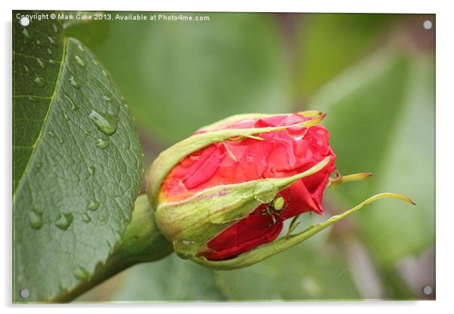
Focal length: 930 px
Tell me the distance from the camera to the green sepal seen at <286, 239>. Report lengths in centimeters. Format: JSON

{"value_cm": 15.4}

Along the viewing direction, how far away is the green leaf seen at <65, 163>? Report lengths in centimeters. Format: JSON

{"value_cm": 15.4}

Please determine how far apart the surface at <378, 230> and the green leaf seen at <65, 163> are. Report lengths in centimeters. Format: JSON

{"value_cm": 7.8}

From where this photo was taken, how far away is the green spider? Report lengths in centimeters. Format: JSON

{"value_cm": 14.8}

The surface at <190, 161> vs the surface at <385, 91>, which is nearer the lens? Format: JSON

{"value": "surface at <190, 161>"}

Between the green spider seen at <275, 209> and the surface at <190, 161>, what's the distance? Report lengths in centimeters. Format: JSON

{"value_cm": 1.6}

